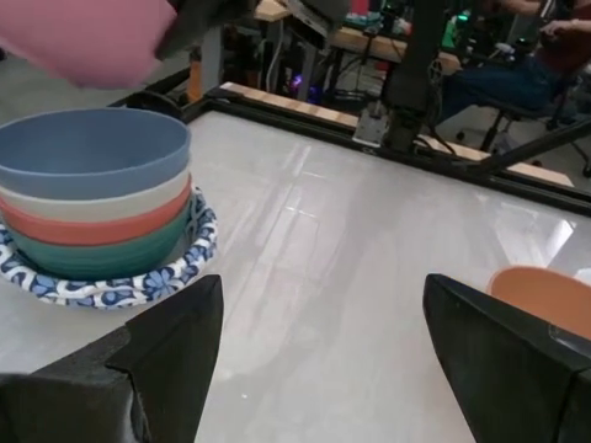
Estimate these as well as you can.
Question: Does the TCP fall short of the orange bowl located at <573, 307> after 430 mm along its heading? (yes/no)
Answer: No

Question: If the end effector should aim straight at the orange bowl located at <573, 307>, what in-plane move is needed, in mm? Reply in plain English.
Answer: Lining up the fingers on the orange bowl located at <573, 307> means moving them 278 mm to the right and 157 mm down.

